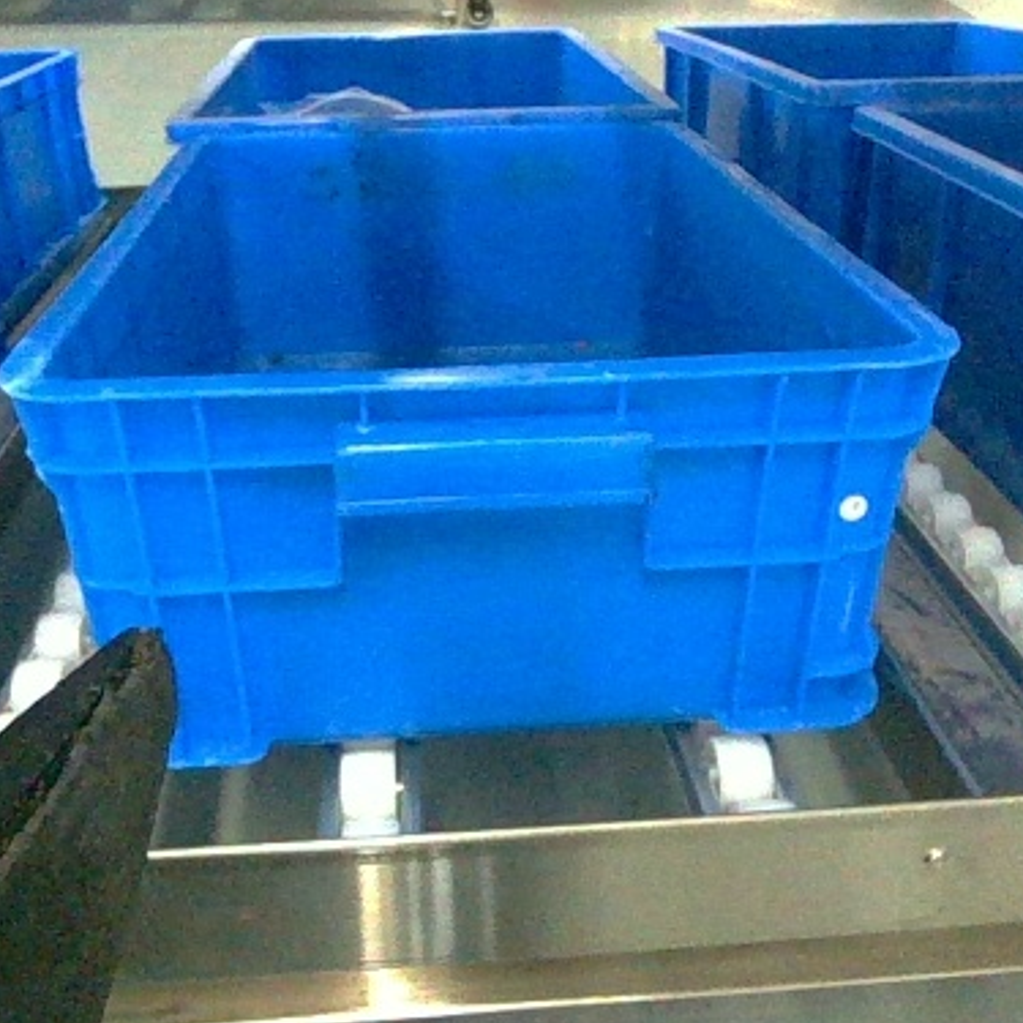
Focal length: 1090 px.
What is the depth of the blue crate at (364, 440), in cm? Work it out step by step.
Real size ≈ 30.8 cm
Edge pixels: (36, 461), (932, 405)
Apparent size = sqrt((932 - 36)^2 + (461 - 405)^2) = 898 px
Depth = focal length * real size / apparent size = 1090 * 30.8 / 898 = 37.4 cm
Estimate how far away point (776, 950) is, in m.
0.42
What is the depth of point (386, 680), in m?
0.42
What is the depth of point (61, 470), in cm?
36.3
